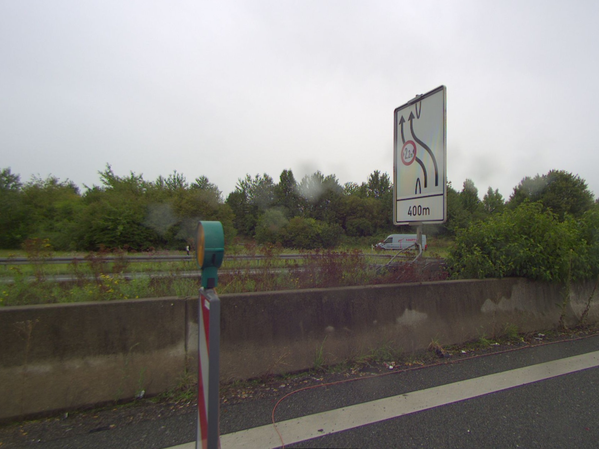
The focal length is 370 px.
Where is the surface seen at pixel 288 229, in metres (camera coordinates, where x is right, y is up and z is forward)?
(-1.16, -0.57, 40.18)

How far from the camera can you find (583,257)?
19.4 ft

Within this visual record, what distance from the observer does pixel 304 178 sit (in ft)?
208

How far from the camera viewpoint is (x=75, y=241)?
105 feet

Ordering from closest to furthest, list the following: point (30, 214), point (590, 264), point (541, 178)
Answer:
point (590, 264) < point (30, 214) < point (541, 178)

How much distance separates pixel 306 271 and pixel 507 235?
339 cm

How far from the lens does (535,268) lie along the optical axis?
5373 mm

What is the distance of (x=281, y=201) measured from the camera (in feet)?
210

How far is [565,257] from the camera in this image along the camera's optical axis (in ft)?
17.8

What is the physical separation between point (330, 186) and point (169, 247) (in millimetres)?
36067

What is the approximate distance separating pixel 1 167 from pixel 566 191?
243 ft

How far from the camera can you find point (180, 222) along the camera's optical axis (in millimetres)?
33134

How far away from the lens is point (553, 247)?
18.0 ft

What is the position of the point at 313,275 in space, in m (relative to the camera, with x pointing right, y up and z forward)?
(0.18, -0.62, 4.64)

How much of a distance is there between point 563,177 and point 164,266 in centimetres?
6324

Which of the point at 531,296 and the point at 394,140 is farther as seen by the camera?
the point at 394,140

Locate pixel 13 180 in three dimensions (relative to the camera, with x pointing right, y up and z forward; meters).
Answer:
(-26.66, 3.94, 36.09)

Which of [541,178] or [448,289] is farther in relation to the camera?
[541,178]

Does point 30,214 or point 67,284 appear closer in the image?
point 67,284

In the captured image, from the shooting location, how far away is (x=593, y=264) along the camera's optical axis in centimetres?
582

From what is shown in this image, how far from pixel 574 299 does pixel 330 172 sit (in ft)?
217

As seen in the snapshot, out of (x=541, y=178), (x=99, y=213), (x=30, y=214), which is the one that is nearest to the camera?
(x=99, y=213)

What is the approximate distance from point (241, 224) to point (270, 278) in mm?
60811
